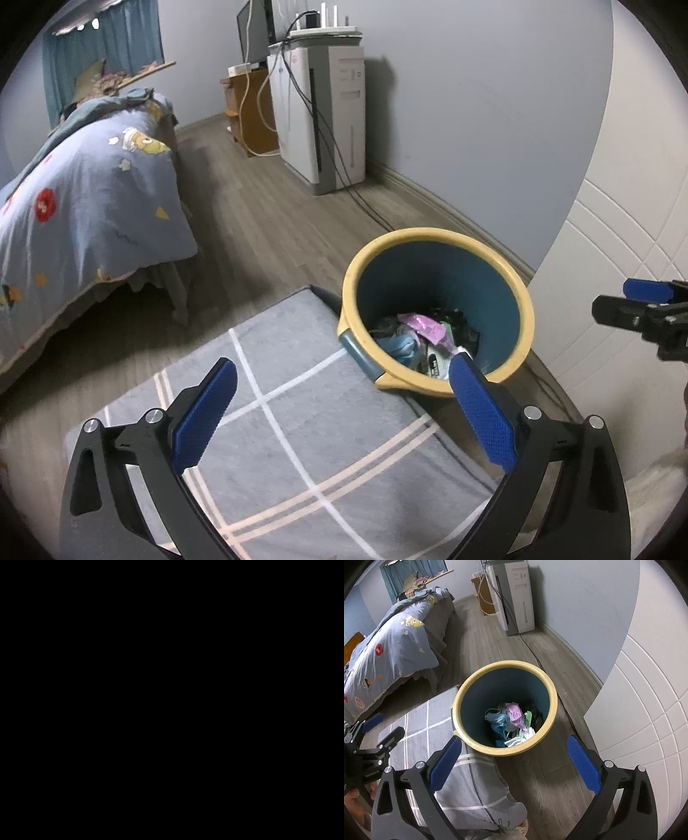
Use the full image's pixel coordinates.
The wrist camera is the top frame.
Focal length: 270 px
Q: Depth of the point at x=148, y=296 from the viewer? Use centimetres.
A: 67 cm, roughly.
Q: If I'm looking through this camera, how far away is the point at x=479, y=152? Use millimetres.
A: It's 578 mm away.
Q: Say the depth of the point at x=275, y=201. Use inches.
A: Its depth is about 38 in.
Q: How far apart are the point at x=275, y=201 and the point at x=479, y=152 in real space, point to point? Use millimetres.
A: Straight line: 740 mm.
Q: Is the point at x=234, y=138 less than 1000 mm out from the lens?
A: no
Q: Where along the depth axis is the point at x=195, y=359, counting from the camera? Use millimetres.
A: It's roughly 298 mm from the lens.
